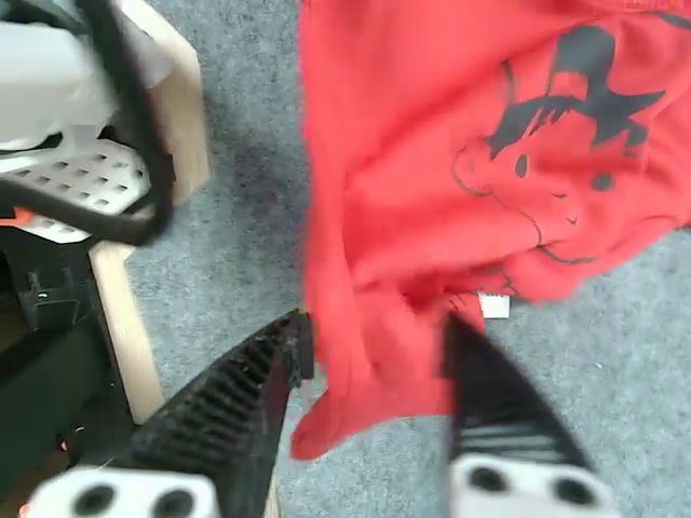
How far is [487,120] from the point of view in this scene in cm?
21.6

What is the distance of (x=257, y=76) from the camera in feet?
0.752

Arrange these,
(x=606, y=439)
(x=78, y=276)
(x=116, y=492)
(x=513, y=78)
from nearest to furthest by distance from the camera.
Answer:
(x=116, y=492) → (x=513, y=78) → (x=78, y=276) → (x=606, y=439)

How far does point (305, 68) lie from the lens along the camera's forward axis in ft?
0.743

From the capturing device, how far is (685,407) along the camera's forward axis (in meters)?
0.294

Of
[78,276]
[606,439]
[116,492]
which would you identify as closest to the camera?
[116,492]

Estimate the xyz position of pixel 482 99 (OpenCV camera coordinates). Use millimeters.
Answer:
(62, -66, 213)

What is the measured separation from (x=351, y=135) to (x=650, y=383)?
0.751 ft

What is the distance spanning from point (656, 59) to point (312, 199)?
0.549 feet

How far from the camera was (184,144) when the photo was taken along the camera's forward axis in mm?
239

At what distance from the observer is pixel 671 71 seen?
217 mm

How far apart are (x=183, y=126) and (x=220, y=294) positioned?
0.086m

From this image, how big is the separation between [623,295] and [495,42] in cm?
15.6

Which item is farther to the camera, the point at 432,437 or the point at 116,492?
the point at 432,437

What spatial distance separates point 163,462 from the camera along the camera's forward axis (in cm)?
8.1

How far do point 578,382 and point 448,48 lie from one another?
20.1cm

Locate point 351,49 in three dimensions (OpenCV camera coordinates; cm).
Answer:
(0.5, -8.9, 21.6)

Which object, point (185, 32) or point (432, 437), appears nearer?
point (185, 32)

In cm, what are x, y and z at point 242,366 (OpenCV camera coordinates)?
(-2.2, 2.6, 11.1)

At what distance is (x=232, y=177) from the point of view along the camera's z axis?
242 millimetres

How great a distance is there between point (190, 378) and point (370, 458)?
11.6cm

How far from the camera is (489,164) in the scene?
22.5 centimetres

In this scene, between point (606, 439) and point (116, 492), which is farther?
point (606, 439)
